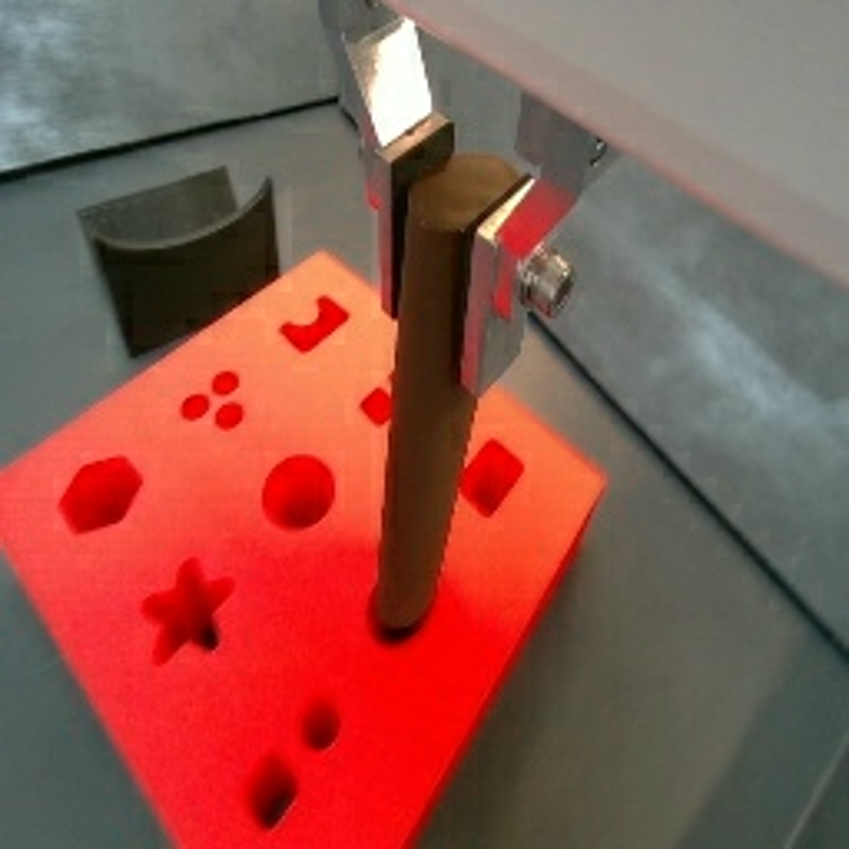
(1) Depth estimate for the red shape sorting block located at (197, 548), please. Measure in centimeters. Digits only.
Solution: 24.0
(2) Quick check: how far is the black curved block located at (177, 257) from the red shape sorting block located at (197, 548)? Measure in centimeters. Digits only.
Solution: 18.2
